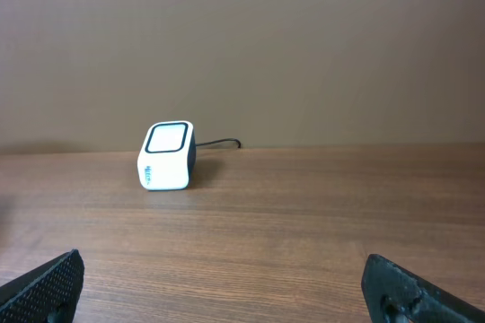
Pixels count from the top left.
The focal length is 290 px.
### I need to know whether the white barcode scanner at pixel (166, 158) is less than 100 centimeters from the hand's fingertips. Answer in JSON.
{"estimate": true}

